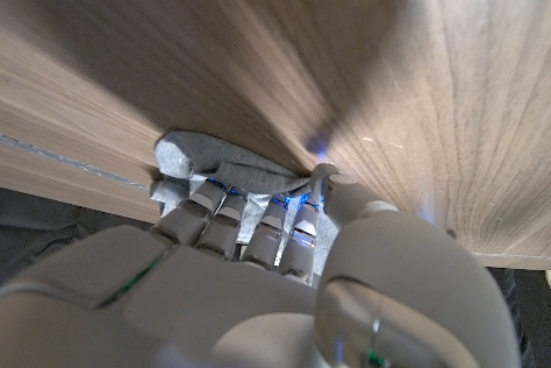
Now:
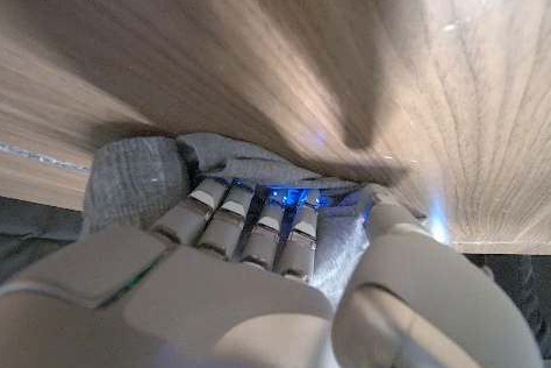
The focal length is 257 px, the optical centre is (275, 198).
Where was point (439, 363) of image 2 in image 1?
moved
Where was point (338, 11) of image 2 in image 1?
out of view
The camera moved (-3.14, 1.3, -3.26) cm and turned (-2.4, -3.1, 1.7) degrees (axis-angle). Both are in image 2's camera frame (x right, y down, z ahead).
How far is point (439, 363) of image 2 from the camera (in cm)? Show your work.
In image 1: it moved, so can't triangulate
Depth by eye ≈ 4.9 cm
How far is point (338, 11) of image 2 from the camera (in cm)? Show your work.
In image 1: out of view, so can't triangulate
Depth by eye ≈ 7.9 cm
